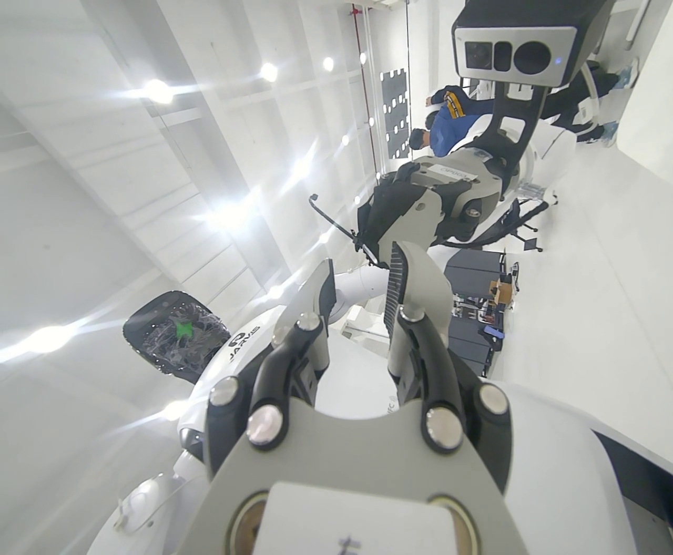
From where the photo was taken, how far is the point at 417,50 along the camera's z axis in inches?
203.21

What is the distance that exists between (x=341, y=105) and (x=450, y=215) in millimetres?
6102

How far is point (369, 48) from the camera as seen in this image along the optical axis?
5328 mm

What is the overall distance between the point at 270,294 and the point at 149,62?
12.333ft

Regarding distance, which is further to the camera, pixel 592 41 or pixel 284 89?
pixel 284 89

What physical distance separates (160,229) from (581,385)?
4.688 metres

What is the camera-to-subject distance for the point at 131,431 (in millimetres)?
2860

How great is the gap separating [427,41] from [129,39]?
5166mm

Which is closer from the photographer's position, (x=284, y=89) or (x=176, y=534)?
(x=176, y=534)

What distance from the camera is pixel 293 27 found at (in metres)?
4.084

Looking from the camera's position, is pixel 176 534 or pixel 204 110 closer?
pixel 176 534

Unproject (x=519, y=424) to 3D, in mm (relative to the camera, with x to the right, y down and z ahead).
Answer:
(199, 202, 286)

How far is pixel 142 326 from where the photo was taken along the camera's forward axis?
1.685 ft

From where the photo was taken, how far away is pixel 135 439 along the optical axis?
2907 mm

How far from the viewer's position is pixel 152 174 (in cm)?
297.1

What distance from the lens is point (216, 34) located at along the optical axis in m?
3.268

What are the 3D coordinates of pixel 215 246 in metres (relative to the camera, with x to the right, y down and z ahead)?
(-2.253, -0.212, 3.733)

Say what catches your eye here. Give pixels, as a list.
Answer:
- zip tie [339, 226]
